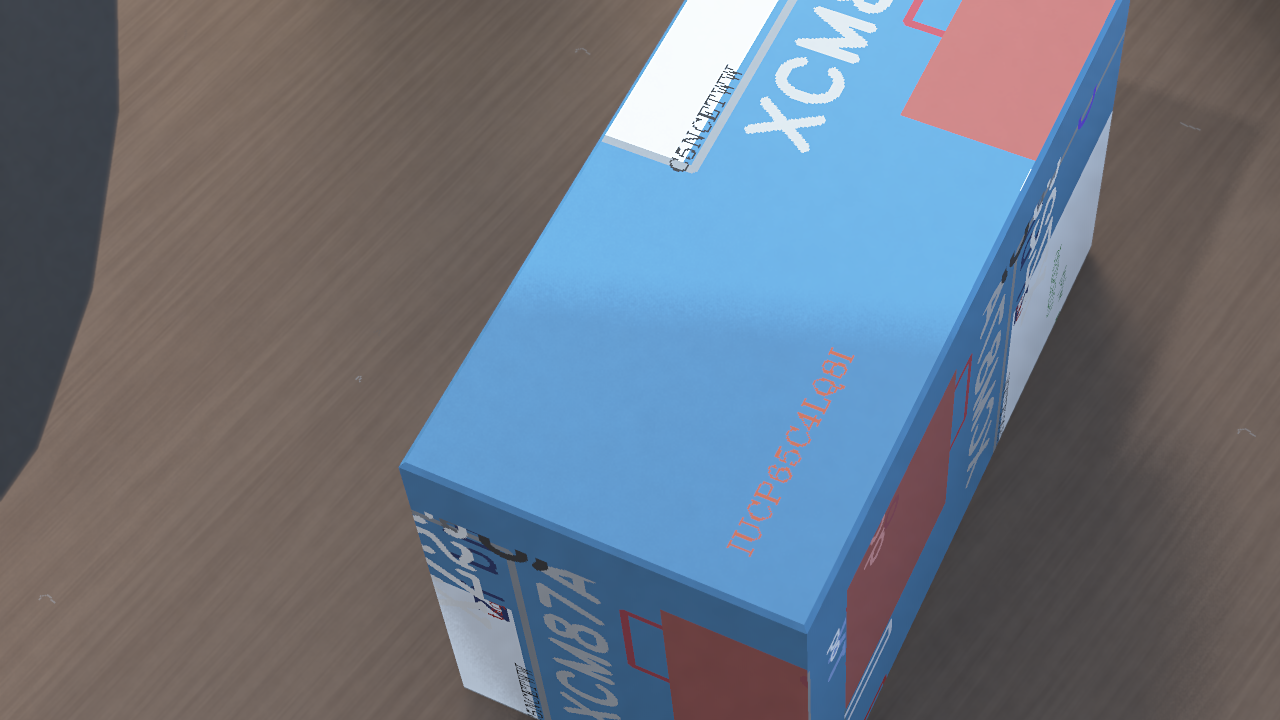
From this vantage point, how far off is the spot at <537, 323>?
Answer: About 0.364m.
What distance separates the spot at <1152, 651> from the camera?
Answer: About 0.413m.
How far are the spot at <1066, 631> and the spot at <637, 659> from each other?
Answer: About 0.086m.
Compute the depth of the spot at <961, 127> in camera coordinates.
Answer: About 0.378m.
